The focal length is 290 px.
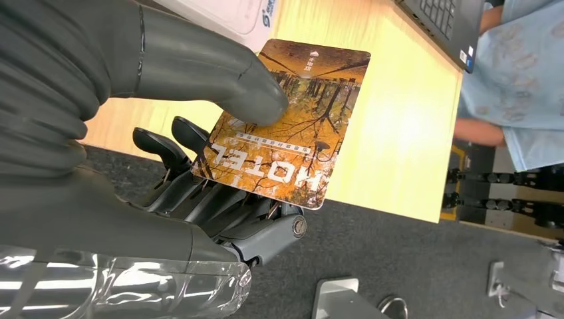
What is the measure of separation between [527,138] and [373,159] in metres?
0.540

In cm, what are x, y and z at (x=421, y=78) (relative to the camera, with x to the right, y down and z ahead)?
(23.0, -14.0, 46.8)

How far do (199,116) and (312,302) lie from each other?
4.479ft

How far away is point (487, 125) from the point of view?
763mm

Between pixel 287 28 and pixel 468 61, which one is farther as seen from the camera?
pixel 468 61

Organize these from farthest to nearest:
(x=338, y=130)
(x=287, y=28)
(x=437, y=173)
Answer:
1. (x=437, y=173)
2. (x=287, y=28)
3. (x=338, y=130)

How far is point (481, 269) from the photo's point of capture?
102.82 inches

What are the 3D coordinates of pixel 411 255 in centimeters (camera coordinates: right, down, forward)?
(87.9, 62.6, 192.8)

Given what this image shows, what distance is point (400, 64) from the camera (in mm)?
433

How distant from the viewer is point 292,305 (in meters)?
1.326

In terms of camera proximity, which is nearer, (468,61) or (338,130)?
(338,130)

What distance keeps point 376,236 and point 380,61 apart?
145.9 cm

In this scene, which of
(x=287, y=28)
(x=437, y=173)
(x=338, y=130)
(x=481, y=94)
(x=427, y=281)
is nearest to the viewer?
(x=338, y=130)

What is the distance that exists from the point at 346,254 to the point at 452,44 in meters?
1.253

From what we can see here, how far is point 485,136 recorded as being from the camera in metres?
0.772

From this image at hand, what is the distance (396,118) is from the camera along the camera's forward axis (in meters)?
0.430

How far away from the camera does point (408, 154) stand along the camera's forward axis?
454 mm

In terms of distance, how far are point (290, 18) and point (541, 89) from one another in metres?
0.687

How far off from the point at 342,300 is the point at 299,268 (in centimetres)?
30.1

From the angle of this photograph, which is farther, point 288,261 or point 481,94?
point 288,261

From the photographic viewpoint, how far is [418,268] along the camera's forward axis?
6.503 ft

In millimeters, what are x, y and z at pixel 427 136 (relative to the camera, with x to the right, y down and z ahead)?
(247, -45, 483)

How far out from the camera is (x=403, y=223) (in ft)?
6.061
